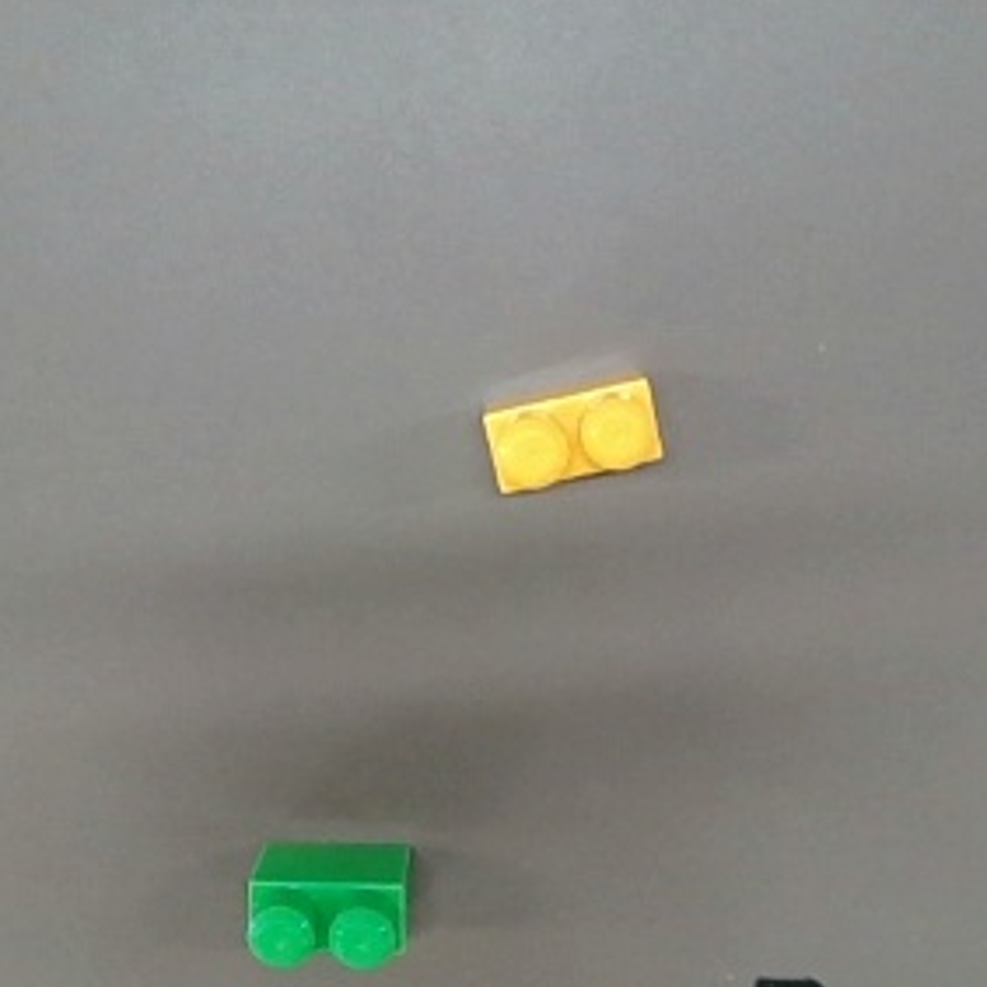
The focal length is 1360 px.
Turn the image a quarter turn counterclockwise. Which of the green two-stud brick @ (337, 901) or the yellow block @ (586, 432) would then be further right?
The green two-stud brick

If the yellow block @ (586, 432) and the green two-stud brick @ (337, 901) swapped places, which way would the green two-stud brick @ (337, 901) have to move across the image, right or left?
Right

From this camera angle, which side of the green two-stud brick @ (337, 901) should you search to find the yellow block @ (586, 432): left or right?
Right

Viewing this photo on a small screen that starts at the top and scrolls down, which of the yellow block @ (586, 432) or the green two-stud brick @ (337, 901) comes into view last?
The green two-stud brick

